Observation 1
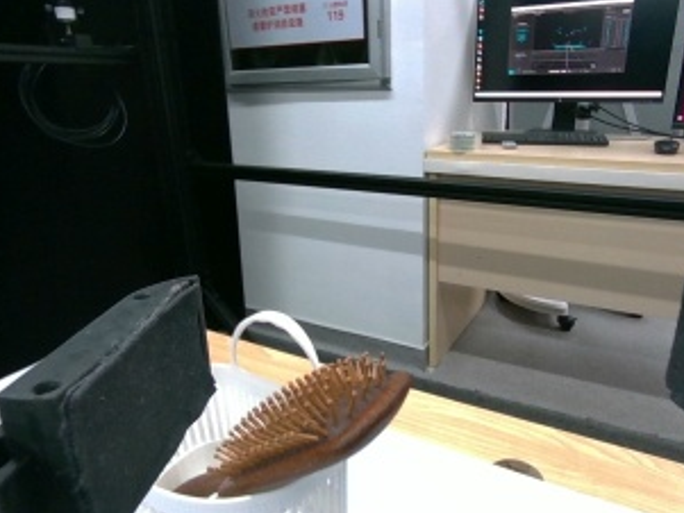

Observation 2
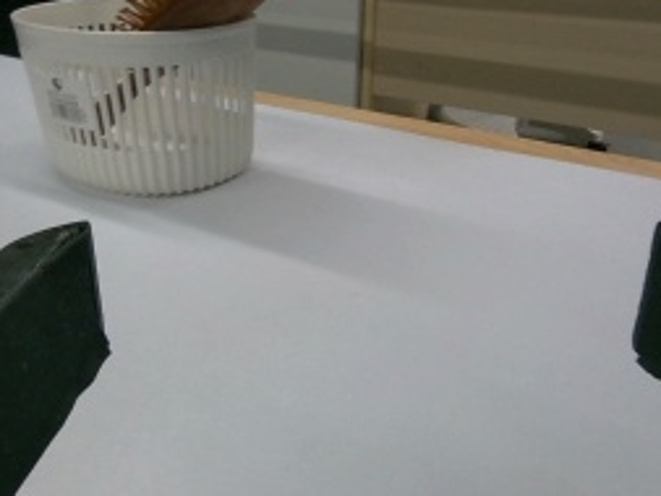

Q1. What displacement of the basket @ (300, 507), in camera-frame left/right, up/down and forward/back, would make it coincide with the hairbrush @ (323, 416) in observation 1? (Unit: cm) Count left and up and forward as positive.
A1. [-2.0, 6.8, -4.3]

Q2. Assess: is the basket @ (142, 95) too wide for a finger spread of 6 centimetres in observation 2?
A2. yes

